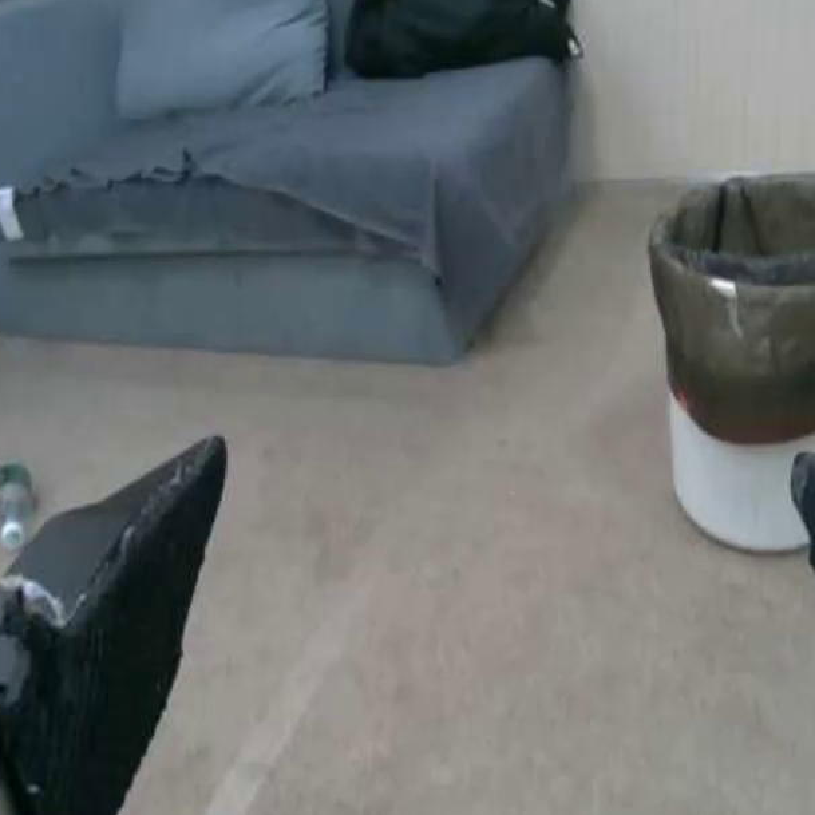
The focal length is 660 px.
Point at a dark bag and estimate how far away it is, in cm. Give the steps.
Location: (410, 31)
Edge pixels: (348, 32), (572, 32)
Size in the image = 572 − 348 = 224 px
Real size ≈ 52.1 cm
Distance from the camera = focal length × real size ÷ size in the image = 660 × 52.1 ÷ 224 = 153.5 cm
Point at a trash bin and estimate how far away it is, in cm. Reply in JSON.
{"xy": [792, 283], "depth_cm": 58.4}
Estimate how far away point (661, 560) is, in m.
0.762
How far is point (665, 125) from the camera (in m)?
1.550
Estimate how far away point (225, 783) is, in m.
0.659
